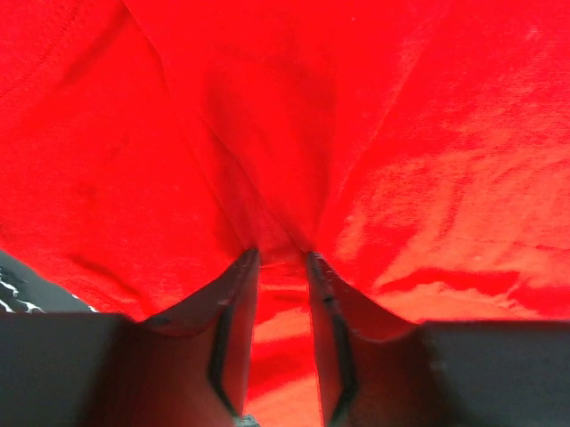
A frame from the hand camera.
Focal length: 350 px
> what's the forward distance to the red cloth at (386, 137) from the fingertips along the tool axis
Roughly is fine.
2 cm
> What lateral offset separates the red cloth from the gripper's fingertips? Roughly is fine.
right by 4 cm
